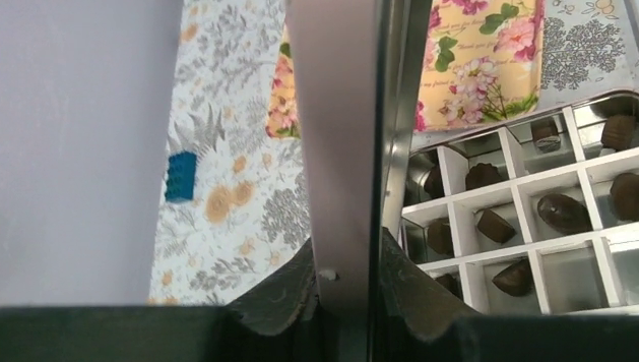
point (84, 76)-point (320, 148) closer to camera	Point (320, 148)
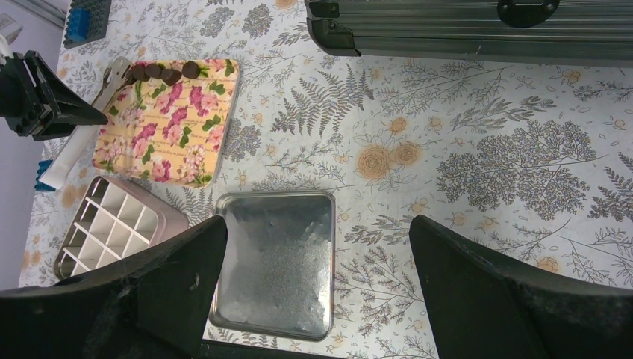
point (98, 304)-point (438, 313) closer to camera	Point (98, 304)
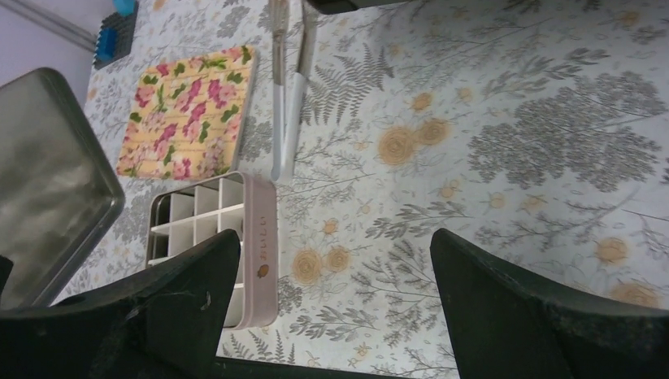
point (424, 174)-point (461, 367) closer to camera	Point (461, 367)
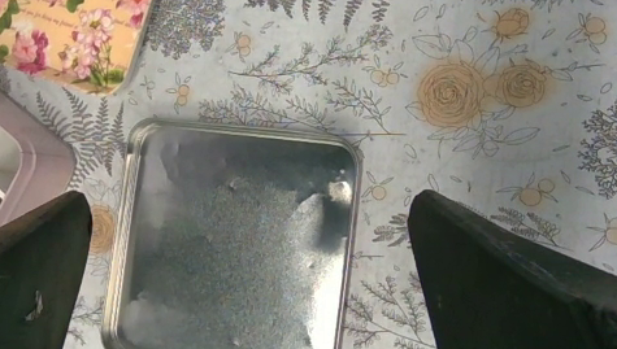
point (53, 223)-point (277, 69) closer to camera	Point (53, 223)
